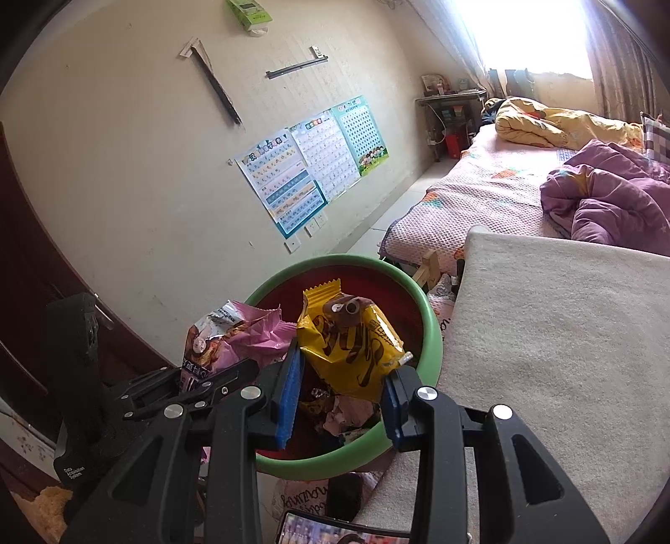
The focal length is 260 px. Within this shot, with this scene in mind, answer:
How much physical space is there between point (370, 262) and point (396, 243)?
656mm

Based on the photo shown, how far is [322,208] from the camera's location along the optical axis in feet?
5.470

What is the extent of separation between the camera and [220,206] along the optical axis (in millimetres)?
1225

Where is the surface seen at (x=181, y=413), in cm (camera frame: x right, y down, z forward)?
(-4.7, 4.0, 6.2)

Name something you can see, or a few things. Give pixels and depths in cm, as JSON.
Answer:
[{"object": "white blanket", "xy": [544, 334], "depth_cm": 18.1}, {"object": "yellow snack wrapper", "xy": [351, 347], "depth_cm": 10.1}, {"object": "pink wrapper", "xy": [226, 342], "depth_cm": 17.6}]

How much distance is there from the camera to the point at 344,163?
1696mm

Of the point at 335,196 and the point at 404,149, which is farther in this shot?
the point at 404,149

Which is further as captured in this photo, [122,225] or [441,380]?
[122,225]

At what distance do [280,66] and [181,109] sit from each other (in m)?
0.686

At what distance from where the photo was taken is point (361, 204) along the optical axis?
189.7 centimetres

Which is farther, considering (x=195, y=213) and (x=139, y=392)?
(x=195, y=213)

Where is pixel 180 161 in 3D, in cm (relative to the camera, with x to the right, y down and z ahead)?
(-76.9, -60.4, 101.2)

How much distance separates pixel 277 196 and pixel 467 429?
152.6 centimetres

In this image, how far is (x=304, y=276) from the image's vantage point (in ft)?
1.057

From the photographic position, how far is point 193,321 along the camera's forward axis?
1.272m

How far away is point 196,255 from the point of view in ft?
3.958

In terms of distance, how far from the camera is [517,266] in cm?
24.6

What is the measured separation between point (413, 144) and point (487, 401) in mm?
2534
